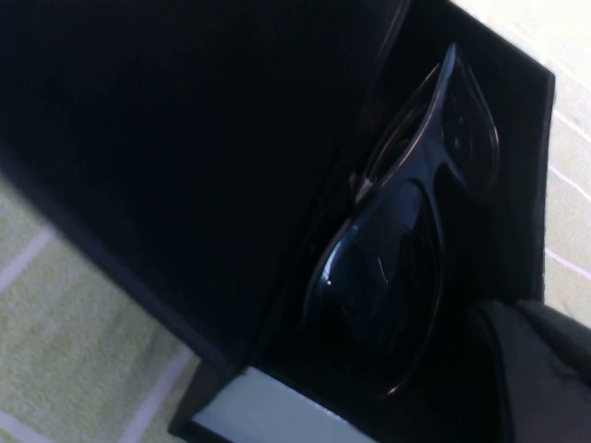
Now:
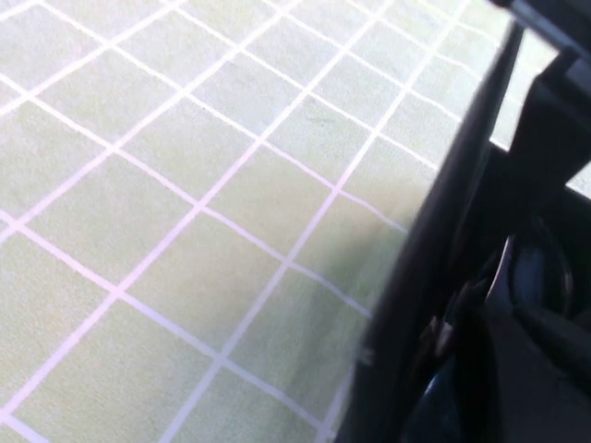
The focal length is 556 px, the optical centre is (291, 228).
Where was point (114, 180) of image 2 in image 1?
out of view
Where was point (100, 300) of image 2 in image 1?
out of view
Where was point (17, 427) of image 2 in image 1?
out of view
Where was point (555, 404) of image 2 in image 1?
on the gripper
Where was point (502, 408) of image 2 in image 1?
on the gripper
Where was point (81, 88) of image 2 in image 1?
out of view
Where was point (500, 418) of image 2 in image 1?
on the gripper
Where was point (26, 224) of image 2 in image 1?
out of view
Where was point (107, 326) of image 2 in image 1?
out of view
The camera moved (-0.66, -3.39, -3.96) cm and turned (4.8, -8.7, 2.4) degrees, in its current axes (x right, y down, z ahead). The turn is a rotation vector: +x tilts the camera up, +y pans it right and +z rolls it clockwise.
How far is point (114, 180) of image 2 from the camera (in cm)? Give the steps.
Match in image 1: out of view, so can't triangulate
Estimated depth ≈ 20.4 cm
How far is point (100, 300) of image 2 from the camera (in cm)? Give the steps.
Match in image 1: out of view, so can't triangulate
Estimated depth ≈ 17.6 cm
